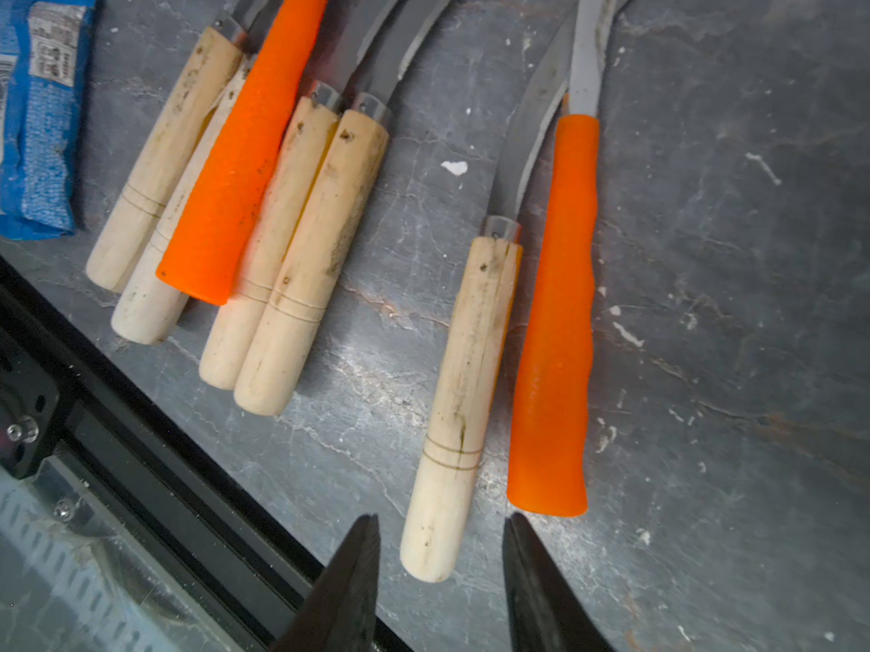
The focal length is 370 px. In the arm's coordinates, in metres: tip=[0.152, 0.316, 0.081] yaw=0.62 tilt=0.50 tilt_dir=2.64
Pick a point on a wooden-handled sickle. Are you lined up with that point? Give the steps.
Wooden-handled sickle: at (461, 383)
Going straight down, the gripper lands at: (475, 459)
Gap right in the picture ≈ -0.005 m
Gap up in the picture ≈ 0.028 m
Picture right, in the arm's axes = (cos(yaw), sin(yaw)) = (cos(0.62), sin(0.62)) = (0.814, 0.581)
Picture up, in the arm's axes = (-sin(yaw), cos(yaw)) = (-0.581, 0.814)
Move = gap right · picture right + gap up · picture up = -0.005 · (0.814, 0.581) + 0.028 · (-0.581, 0.814) = (-0.020, 0.020) m
Goal = tip + move = (0.152, 0.316) + (-0.020, 0.020) = (0.132, 0.336) m
Distance to move = √((-0.020)² + 0.020²) = 0.028 m
Lined up (within 0.02 m)? 0.028 ≥ 0.02, so no
